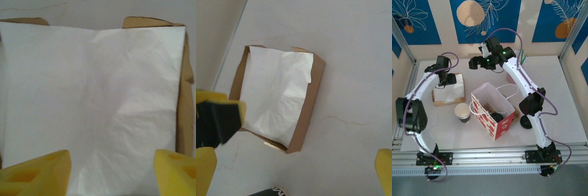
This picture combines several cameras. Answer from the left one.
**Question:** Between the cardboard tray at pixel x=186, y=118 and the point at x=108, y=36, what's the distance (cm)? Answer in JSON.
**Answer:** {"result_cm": 12.5}

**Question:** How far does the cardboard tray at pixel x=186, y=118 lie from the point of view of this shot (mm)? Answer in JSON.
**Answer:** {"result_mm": 167}

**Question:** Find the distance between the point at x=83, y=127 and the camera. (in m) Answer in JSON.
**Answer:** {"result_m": 0.191}

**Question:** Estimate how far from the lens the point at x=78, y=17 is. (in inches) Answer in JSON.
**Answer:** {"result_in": 8.6}

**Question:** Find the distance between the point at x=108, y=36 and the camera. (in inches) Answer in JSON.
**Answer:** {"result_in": 7.2}

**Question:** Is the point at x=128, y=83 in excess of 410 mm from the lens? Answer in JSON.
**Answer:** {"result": false}

